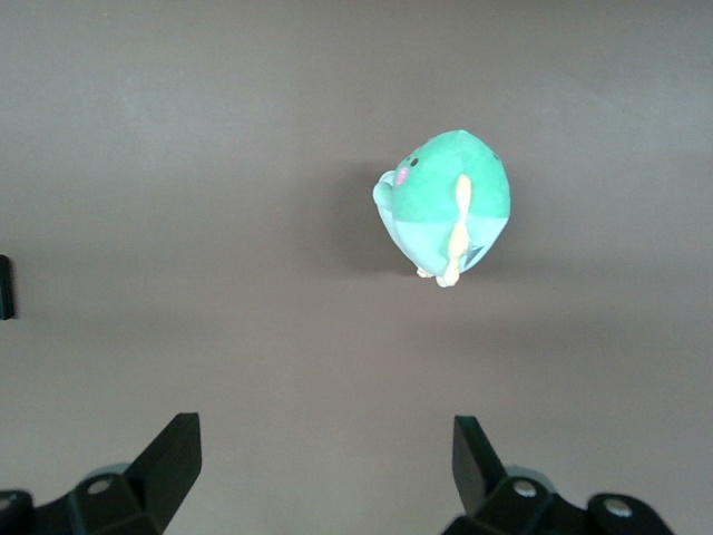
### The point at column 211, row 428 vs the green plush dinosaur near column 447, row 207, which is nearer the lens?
green plush dinosaur near column 447, row 207

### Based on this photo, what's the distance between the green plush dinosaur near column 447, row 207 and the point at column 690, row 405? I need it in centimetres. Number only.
49.2

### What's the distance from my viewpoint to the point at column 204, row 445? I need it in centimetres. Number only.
59.9

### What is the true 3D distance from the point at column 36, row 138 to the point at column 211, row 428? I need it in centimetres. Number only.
42.8

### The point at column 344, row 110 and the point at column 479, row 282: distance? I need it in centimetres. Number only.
26.5

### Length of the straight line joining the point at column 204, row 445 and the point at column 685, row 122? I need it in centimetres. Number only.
73.4

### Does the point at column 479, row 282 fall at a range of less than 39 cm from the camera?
no

